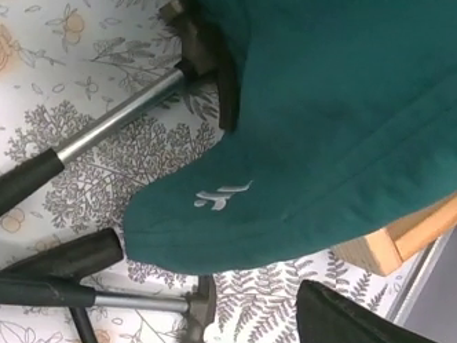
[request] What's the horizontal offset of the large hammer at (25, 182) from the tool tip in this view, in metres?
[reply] 0.068 m left
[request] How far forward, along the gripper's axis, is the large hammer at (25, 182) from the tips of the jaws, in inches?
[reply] about 5.1 in
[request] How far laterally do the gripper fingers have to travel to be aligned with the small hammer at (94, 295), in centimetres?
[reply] 3.0 cm left
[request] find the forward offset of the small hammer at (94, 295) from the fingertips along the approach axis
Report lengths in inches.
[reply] about 3.4 in
